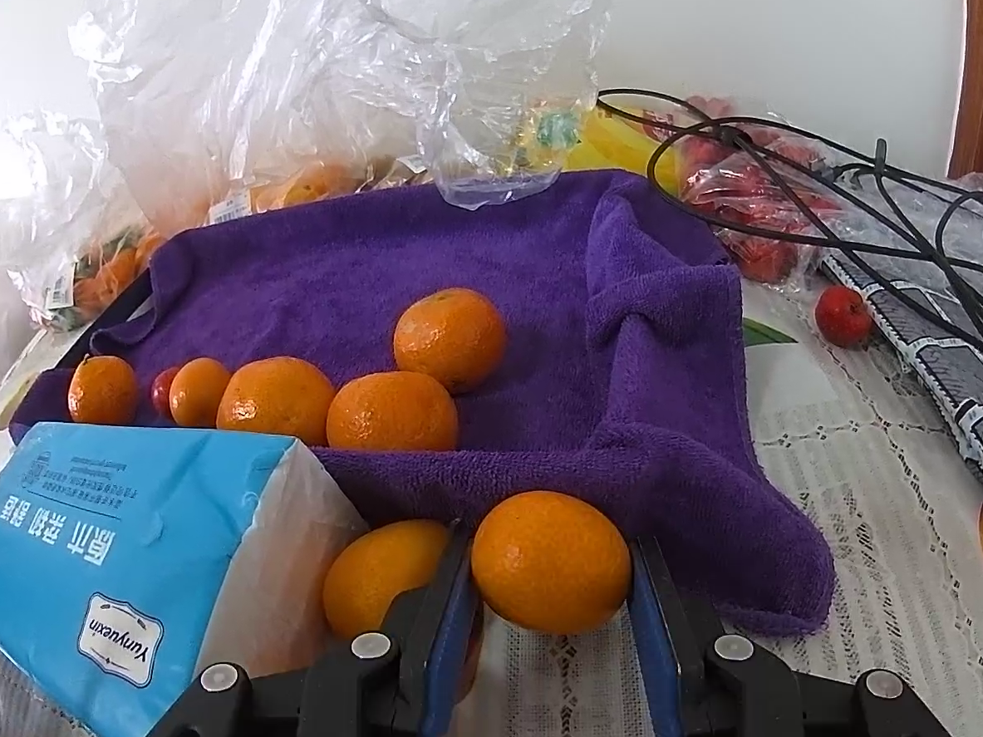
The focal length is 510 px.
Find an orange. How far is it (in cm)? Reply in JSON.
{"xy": [549, 561], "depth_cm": 9.9}
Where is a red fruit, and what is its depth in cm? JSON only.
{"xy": [844, 321], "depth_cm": 19.6}
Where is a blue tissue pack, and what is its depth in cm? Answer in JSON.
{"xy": [125, 561], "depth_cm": 8.1}
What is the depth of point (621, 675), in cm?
12.0
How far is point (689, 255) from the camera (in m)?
0.232
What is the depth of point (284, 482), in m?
0.105
